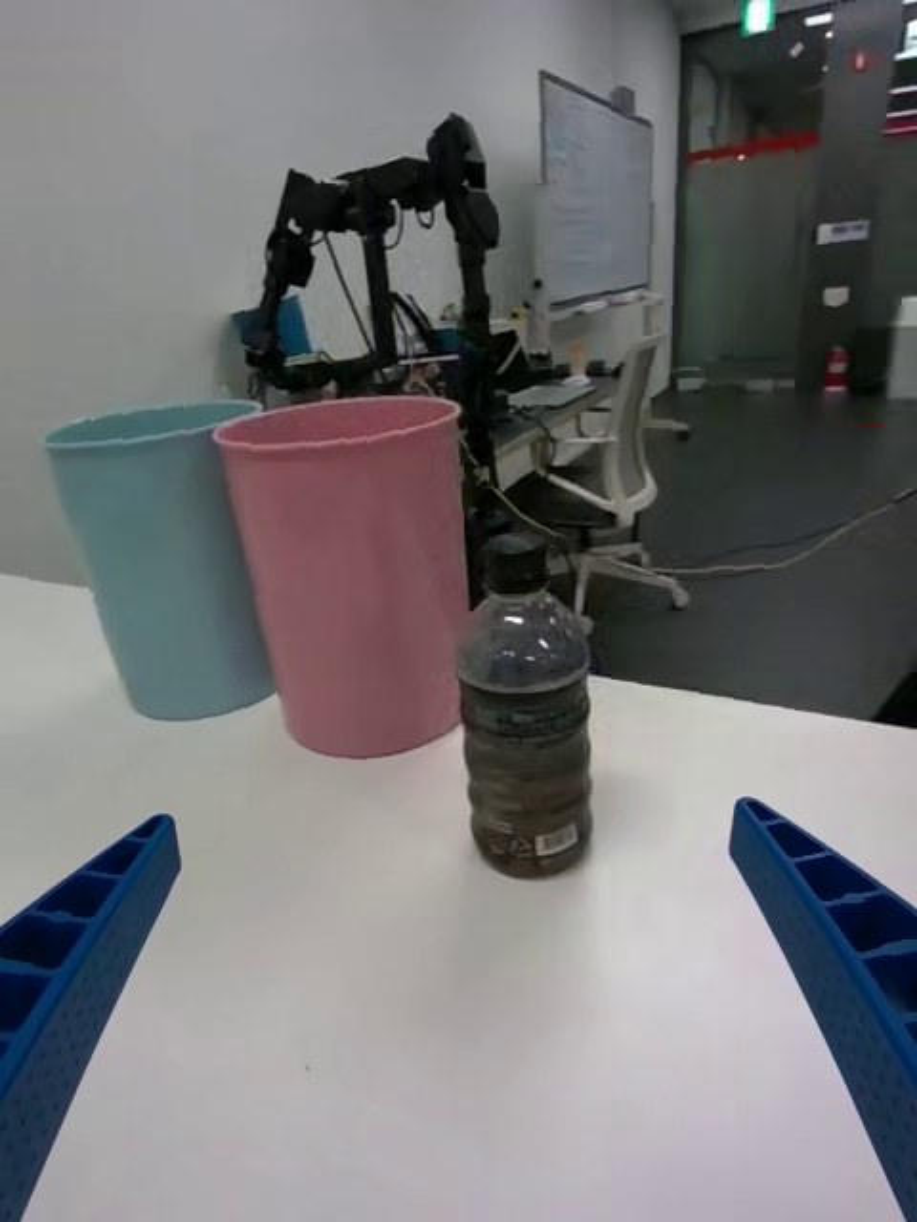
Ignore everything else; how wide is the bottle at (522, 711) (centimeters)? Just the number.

6.5

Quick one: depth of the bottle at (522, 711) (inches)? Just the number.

14.2

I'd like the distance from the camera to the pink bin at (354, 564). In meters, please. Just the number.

0.460

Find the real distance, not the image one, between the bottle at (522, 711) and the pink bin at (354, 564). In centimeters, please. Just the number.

15.7

